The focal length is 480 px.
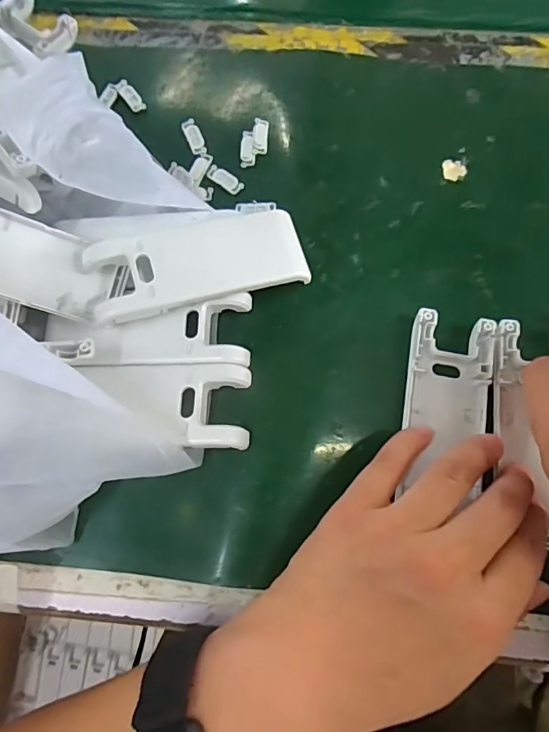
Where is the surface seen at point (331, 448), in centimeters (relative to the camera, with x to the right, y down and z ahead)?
(2.7, 3.9, 22.8)

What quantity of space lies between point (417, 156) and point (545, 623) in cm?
24.3

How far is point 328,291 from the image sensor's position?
0.245m

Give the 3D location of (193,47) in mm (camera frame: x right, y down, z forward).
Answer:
(-50, -199, 303)

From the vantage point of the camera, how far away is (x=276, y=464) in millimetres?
233

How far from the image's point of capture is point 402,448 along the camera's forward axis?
0.686ft

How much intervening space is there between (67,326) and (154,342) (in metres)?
0.045

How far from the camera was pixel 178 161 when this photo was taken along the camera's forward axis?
271mm

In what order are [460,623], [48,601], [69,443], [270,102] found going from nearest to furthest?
[460,623] < [69,443] < [48,601] < [270,102]

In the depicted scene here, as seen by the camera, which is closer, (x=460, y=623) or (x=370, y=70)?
(x=460, y=623)

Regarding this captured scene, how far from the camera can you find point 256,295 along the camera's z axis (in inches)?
9.54

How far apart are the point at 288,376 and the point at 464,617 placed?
121 millimetres

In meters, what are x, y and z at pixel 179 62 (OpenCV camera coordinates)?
(-0.058, -0.185, 0.296)

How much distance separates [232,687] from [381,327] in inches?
6.56

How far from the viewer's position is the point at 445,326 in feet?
0.815

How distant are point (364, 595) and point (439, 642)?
28 mm

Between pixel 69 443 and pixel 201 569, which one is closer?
pixel 69 443

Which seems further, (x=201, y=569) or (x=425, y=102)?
(x=425, y=102)

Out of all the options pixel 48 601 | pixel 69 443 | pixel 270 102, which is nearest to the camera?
pixel 69 443

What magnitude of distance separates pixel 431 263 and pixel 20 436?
0.213 m

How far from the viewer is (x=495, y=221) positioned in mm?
266

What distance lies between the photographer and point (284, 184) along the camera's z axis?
0.262m

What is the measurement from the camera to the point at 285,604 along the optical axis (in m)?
0.191
